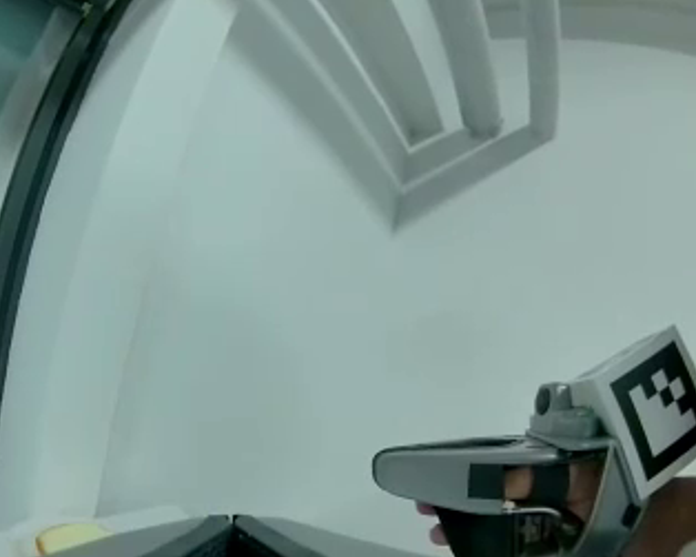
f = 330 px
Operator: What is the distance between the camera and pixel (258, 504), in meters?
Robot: It's roughly 0.712 meters from the lens.
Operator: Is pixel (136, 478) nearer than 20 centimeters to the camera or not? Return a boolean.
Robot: False
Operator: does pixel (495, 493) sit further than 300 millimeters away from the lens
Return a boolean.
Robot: False
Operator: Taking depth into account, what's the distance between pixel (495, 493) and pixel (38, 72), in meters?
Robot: About 0.877 meters apart.
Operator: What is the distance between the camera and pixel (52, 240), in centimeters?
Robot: The depth is 36.1 centimeters.
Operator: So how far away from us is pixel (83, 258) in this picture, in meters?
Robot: 0.313 meters or so.
